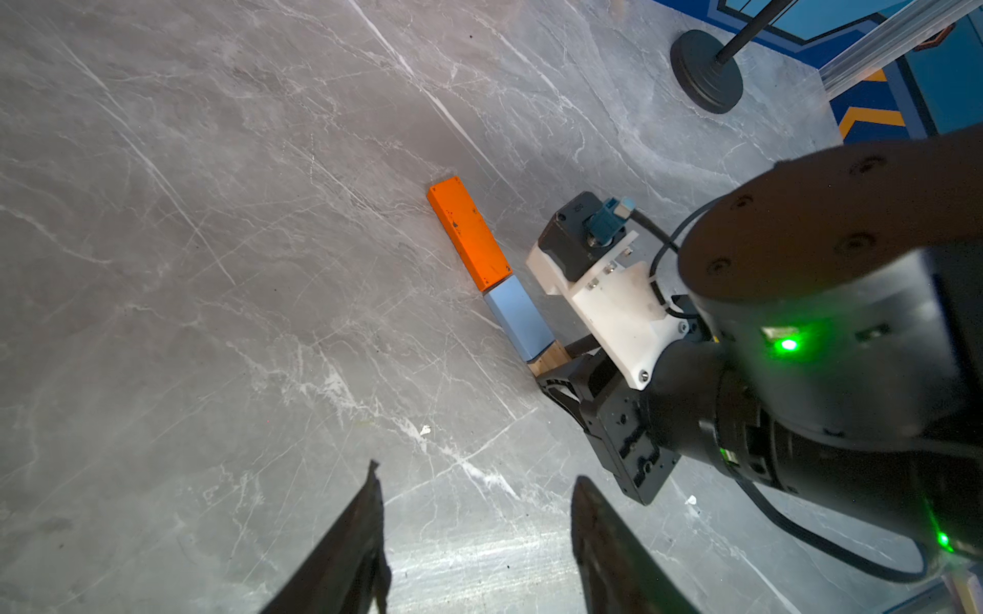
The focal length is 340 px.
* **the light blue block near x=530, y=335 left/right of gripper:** Right
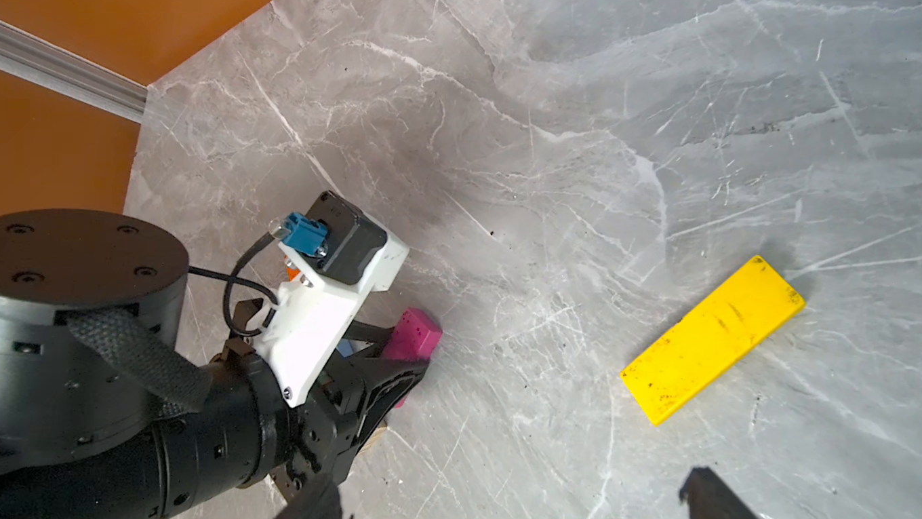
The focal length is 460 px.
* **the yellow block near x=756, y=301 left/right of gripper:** Right
